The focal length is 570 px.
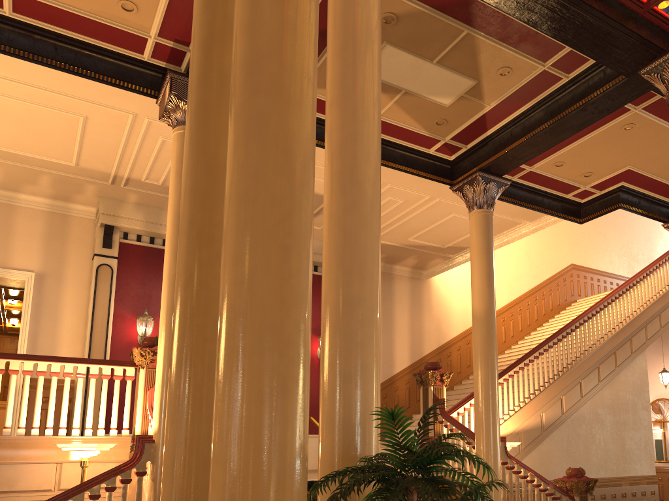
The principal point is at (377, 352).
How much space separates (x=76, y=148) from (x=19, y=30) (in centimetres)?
265

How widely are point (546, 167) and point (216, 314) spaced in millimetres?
7415

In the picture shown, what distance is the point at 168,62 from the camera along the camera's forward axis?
6344 mm

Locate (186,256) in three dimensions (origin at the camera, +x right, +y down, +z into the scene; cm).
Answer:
(-96, -47, 281)

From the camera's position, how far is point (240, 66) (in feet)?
7.29

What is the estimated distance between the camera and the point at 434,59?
6.33 metres

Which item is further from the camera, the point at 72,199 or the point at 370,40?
the point at 72,199

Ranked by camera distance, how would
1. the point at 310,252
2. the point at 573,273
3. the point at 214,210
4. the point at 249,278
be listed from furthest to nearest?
1. the point at 573,273
2. the point at 214,210
3. the point at 310,252
4. the point at 249,278

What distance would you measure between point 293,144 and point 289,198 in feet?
0.73

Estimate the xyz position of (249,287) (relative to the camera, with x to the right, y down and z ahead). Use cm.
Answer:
(-47, -23, 203)

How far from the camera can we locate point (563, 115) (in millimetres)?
6962

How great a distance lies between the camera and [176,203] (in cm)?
601

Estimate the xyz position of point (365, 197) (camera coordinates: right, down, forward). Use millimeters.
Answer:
(-93, -901, 3326)

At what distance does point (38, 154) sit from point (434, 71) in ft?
19.9

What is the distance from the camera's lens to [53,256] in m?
9.92

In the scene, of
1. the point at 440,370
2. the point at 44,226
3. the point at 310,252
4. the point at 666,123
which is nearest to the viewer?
the point at 310,252

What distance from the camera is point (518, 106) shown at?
7.22 metres

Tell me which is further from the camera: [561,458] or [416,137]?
[561,458]

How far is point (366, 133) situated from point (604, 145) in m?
6.03

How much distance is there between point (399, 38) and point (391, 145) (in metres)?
2.06

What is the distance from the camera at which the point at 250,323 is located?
2007 millimetres

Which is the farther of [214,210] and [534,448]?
[534,448]

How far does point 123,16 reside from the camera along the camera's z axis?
18.6 ft
